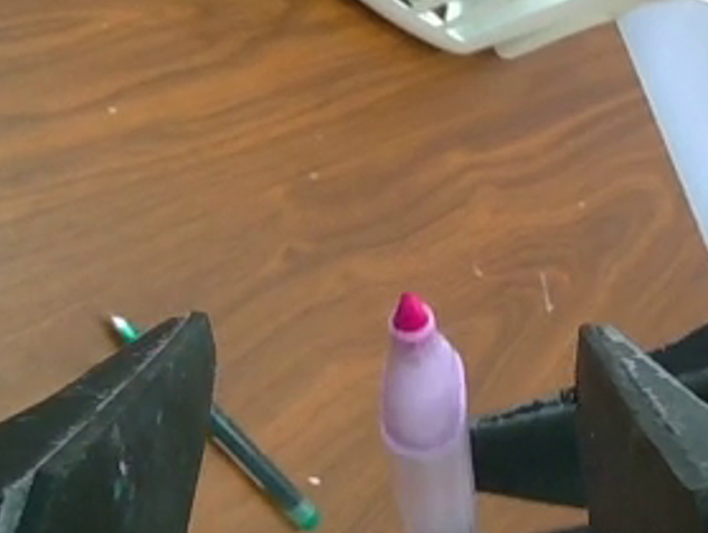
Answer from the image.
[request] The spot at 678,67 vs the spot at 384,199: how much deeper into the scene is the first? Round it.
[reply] 28 cm
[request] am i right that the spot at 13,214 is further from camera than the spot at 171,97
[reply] nope
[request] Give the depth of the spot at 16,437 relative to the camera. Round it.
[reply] 10 cm
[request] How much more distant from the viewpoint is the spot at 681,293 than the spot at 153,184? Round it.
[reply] 29 cm
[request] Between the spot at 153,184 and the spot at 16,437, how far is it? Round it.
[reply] 32 cm
